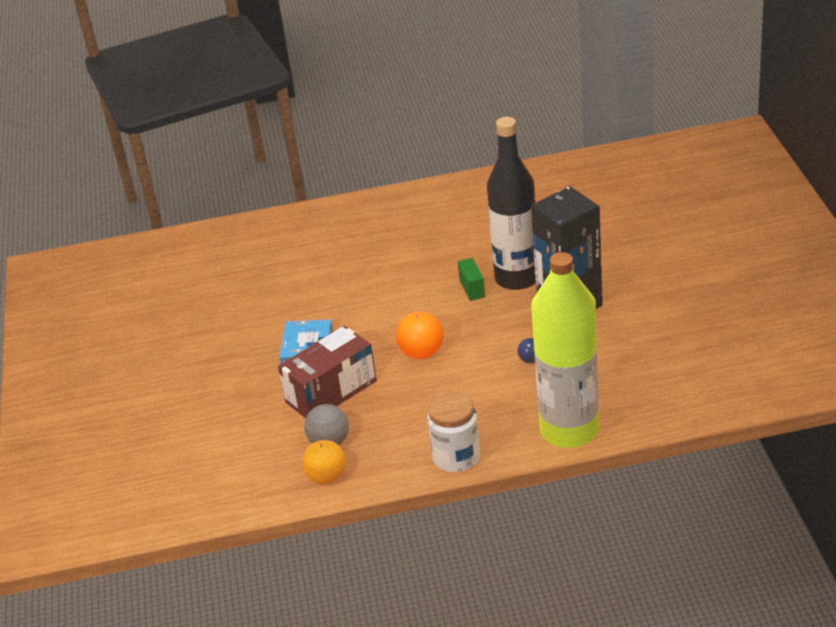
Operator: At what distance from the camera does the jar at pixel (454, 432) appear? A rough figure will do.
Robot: about 214 cm
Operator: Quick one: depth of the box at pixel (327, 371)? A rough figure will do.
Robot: about 228 cm
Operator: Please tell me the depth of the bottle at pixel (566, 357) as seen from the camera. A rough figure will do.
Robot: about 210 cm
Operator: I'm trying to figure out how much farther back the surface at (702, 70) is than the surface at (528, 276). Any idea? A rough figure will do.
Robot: about 196 cm
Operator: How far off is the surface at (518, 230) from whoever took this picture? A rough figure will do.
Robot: about 243 cm
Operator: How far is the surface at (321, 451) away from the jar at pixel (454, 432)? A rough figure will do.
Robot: about 19 cm
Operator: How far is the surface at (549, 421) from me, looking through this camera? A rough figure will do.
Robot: about 219 cm
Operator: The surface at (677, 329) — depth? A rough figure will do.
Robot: about 239 cm
